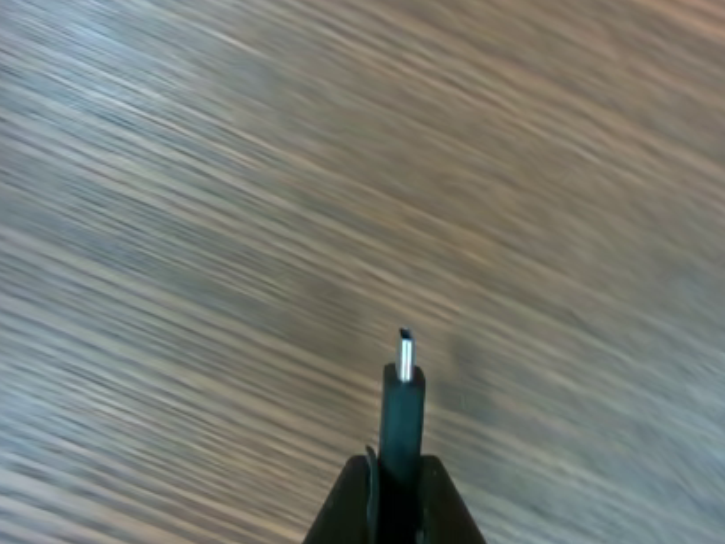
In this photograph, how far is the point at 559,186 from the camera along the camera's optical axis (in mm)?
106

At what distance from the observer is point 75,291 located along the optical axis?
4.46 inches

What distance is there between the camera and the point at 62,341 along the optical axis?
115 millimetres

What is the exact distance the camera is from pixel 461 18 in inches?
4.07

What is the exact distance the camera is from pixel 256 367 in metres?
0.113

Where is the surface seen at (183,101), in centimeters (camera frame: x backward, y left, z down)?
(-10.8, 3.3, -3.1)

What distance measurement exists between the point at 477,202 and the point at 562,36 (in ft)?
0.111

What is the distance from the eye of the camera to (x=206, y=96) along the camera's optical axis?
107 millimetres

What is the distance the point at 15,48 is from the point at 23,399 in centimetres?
6.7

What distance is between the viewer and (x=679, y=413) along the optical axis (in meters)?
0.110

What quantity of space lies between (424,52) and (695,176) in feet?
0.184

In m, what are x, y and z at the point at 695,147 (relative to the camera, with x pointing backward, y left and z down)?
(-0.104, -0.063, -0.023)

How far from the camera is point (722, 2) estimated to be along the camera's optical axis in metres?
0.100

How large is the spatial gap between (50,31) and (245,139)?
0.040 m

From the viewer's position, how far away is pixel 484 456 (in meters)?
0.113

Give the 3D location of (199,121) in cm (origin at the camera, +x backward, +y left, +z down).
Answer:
(-10.8, 3.0, -2.8)

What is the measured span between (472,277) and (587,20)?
0.051m

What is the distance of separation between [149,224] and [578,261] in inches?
3.22
